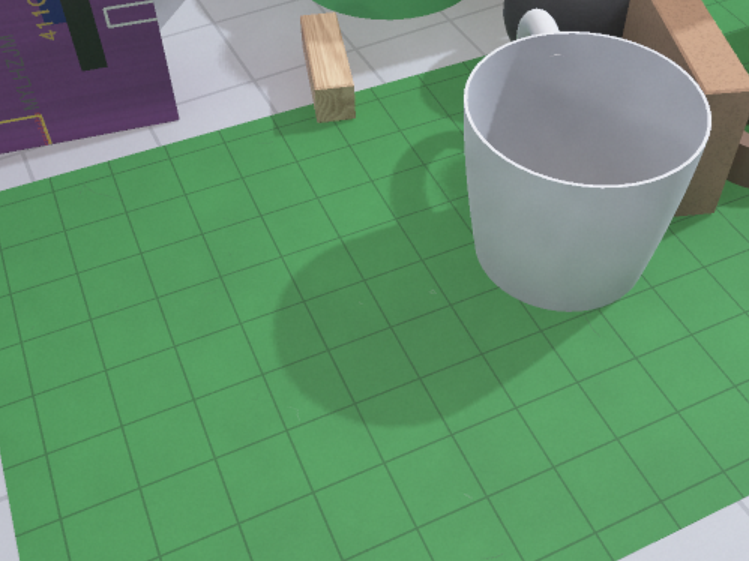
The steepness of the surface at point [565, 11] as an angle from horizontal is 62°.
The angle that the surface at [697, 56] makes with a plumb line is 89°.
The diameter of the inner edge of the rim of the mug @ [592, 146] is 7.4cm.
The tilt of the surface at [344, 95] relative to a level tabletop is 90°.
